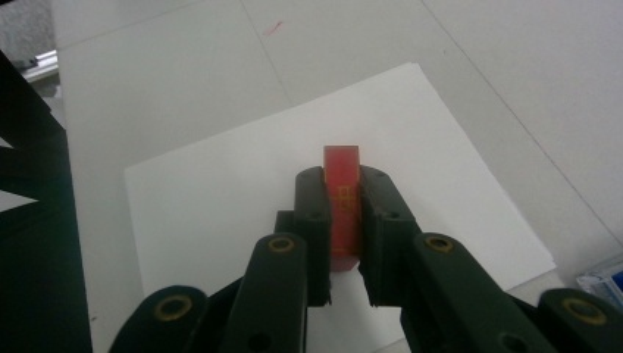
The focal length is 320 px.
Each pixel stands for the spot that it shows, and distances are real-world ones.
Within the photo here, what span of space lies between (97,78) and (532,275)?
22.2 cm

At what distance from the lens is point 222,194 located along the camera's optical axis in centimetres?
13.8

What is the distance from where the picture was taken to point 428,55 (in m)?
0.162

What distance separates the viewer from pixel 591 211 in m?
0.127

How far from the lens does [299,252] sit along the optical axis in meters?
0.070

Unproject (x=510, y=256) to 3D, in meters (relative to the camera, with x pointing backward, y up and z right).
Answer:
(-0.121, -0.030, 0.077)

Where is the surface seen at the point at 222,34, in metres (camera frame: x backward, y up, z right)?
(-0.175, 0.079, -0.048)

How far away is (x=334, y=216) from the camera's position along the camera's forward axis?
0.307 feet

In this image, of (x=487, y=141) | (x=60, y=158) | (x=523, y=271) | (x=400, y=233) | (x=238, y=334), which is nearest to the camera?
(x=238, y=334)

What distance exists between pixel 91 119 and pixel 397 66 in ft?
0.510

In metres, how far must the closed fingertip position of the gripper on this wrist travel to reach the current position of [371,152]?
0.039

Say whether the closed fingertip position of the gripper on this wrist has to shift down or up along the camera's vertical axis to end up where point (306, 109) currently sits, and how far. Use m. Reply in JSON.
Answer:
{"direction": "up", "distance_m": 0.040}

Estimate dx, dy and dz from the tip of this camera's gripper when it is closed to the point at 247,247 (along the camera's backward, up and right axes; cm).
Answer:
(-1.6, -2.0, -3.4)

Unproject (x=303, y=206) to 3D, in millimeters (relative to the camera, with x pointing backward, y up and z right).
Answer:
(-84, -8, -2)

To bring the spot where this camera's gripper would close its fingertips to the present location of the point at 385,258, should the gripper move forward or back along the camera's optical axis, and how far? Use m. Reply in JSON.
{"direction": "back", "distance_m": 0.036}

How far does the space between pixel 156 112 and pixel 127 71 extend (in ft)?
0.113

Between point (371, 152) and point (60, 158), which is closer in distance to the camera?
point (371, 152)

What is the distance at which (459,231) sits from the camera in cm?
12.6

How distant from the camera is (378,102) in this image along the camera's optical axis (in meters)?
0.151

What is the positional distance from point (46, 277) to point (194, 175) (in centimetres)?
9.5

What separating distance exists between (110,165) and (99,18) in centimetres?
10.0

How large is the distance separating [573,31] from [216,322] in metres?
0.210

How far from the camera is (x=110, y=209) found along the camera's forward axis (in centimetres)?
14.0

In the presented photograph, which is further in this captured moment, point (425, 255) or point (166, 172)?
point (166, 172)

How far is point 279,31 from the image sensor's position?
0.174 metres

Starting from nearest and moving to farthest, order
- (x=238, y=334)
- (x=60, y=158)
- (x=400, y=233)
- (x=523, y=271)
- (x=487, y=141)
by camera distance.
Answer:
(x=238, y=334), (x=400, y=233), (x=523, y=271), (x=487, y=141), (x=60, y=158)
